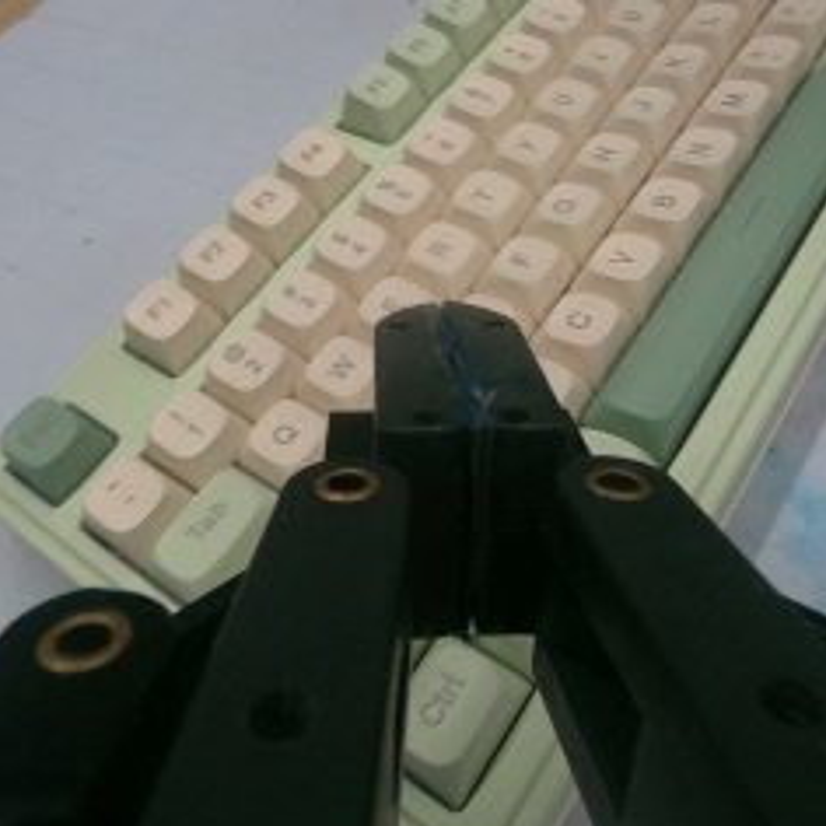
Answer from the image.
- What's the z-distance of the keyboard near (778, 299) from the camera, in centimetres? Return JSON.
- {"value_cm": 15.6}
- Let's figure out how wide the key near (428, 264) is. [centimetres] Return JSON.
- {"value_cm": 1.7}
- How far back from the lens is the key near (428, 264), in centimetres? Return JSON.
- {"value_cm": 17.1}
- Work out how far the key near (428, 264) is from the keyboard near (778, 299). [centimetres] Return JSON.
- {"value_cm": 7.4}
